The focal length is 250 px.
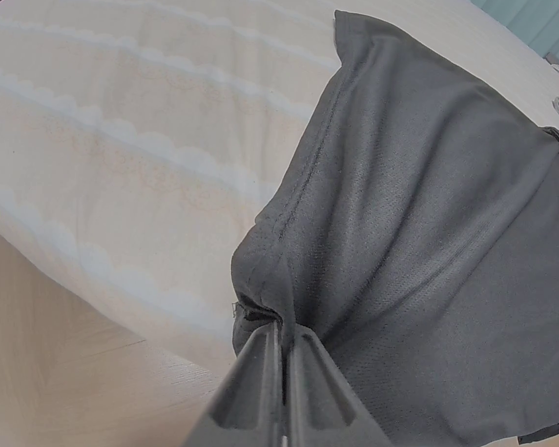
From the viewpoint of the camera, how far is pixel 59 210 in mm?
116

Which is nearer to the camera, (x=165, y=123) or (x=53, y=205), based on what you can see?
(x=53, y=205)

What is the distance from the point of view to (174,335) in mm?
120

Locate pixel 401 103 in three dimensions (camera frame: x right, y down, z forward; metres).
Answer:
(0.102, -0.099, 0.184)

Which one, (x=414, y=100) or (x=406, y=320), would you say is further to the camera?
(x=414, y=100)

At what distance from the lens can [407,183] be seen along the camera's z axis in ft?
0.500

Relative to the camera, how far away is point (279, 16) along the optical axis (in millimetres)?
222

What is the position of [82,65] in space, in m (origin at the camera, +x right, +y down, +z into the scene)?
(-0.161, -0.124, 0.149)

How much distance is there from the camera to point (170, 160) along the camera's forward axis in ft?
0.455

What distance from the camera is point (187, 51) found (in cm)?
17.4

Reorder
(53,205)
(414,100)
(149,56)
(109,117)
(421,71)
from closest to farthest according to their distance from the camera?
(53,205)
(109,117)
(149,56)
(414,100)
(421,71)

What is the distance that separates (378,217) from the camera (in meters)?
0.139

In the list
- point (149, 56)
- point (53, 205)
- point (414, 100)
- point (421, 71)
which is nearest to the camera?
point (53, 205)

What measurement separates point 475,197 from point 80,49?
354 millimetres

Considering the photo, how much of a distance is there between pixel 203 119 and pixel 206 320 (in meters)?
0.121

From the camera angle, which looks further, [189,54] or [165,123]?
[189,54]

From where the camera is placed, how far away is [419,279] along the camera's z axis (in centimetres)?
13.5

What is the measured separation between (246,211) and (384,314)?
95 millimetres

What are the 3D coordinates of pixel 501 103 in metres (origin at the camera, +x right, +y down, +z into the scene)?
(0.293, -0.152, 0.241)

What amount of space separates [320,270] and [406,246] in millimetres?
58

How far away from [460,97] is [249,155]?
0.236 metres

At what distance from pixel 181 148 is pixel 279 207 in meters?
0.070

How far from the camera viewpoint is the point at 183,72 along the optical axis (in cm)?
16.5
